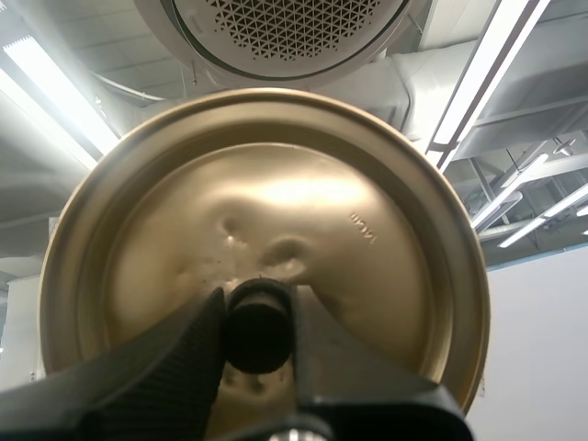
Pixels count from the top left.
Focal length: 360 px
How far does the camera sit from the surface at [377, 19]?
~484 mm.
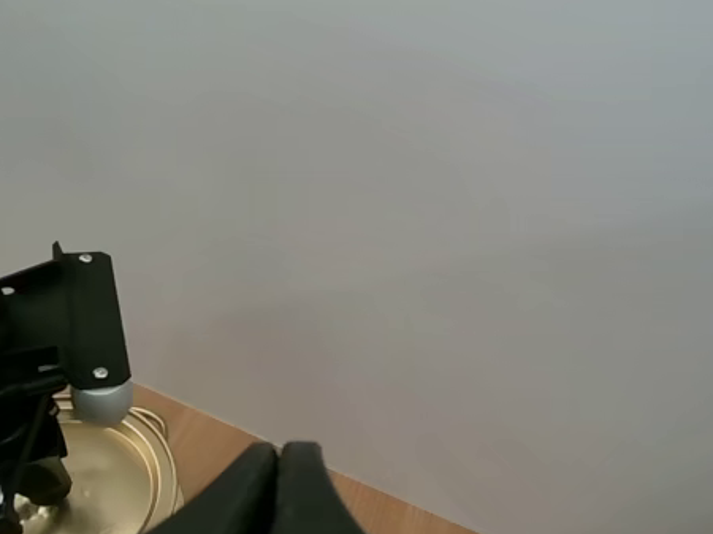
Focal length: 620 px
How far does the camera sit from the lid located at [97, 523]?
~422 mm.
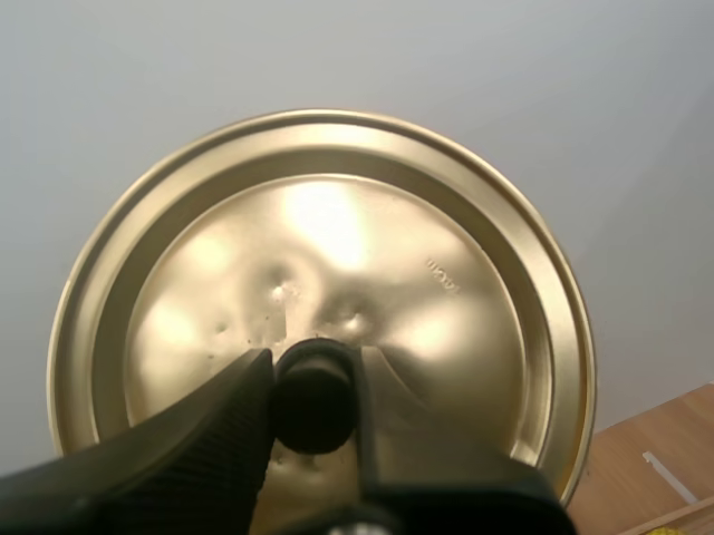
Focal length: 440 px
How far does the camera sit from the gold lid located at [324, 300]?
~141 mm.
